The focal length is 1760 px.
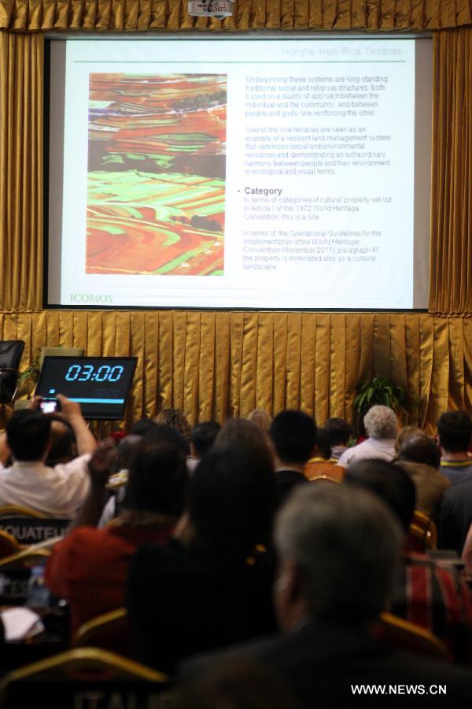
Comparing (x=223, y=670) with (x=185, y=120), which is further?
(x=185, y=120)

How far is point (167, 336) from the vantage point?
56.6ft

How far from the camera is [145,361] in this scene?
17344 millimetres

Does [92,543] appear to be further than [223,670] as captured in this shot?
Yes

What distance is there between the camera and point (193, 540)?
10.5ft

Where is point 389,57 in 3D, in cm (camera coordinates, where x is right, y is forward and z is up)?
(147, 1683, 285)

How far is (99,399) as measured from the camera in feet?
43.8

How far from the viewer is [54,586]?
358 centimetres

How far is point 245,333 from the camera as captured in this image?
17.1 meters

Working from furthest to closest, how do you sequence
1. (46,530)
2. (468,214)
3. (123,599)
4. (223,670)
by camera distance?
(468,214)
(46,530)
(123,599)
(223,670)

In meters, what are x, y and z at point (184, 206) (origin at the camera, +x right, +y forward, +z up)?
(-0.51, 17.25, 1.46)

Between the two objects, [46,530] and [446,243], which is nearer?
[46,530]

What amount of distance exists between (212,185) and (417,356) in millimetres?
2608

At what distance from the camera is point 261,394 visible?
56.2 feet

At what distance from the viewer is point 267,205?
17000 mm

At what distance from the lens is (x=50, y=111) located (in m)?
17.3

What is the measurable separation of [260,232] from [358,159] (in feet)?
3.85

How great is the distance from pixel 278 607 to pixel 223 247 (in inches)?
591

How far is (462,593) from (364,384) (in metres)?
13.7

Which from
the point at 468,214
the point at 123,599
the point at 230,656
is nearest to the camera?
the point at 230,656

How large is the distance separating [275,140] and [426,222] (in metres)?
1.66

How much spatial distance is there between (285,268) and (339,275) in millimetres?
521

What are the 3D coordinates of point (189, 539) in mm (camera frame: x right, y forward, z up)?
(-89, 3332, -350)
